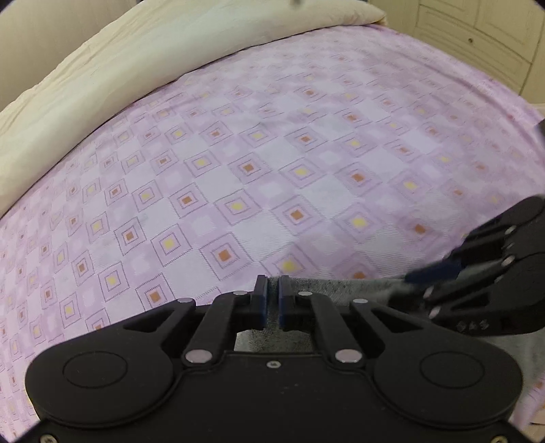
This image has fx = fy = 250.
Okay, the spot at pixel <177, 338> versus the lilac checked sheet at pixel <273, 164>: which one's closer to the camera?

the spot at pixel <177, 338>

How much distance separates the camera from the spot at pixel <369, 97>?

343 mm

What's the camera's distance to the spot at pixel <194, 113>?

361 mm

